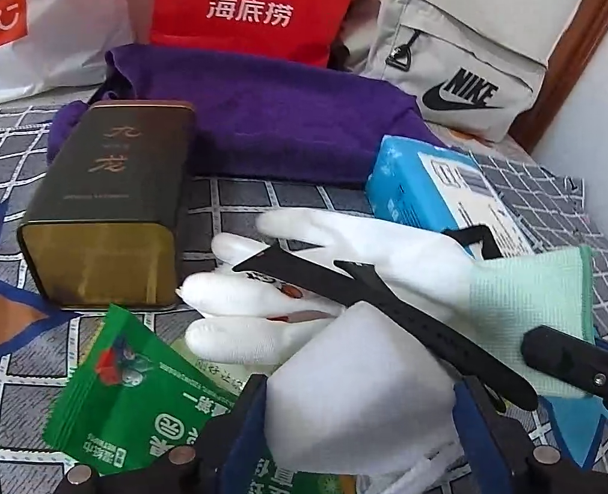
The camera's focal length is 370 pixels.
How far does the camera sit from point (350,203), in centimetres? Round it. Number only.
29
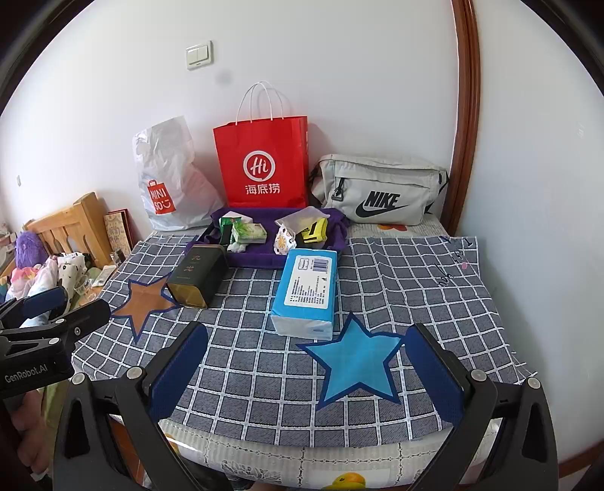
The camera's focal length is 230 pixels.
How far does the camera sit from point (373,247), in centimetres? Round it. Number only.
52
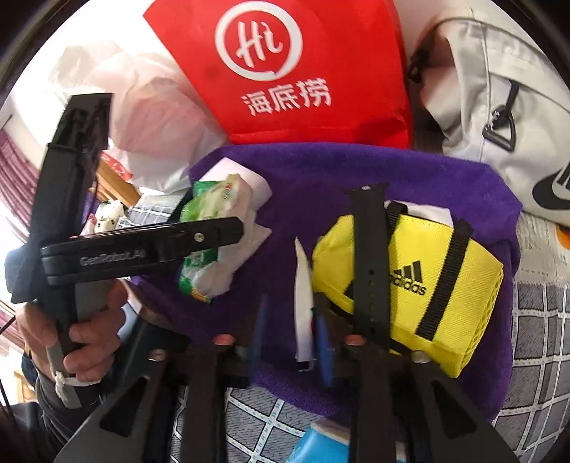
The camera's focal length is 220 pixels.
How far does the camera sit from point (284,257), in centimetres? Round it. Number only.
19
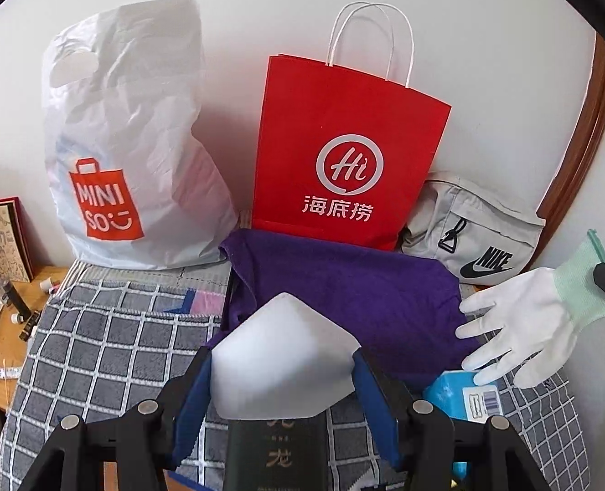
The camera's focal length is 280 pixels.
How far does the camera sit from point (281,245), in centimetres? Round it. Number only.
39
